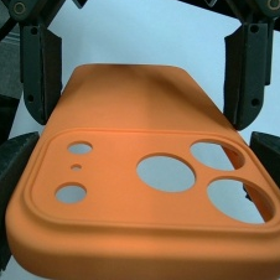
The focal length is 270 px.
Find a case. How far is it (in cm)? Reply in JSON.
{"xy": [150, 187], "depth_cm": 6.6}
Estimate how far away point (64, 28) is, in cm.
34.5
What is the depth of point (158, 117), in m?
0.10
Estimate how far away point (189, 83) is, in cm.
14.6
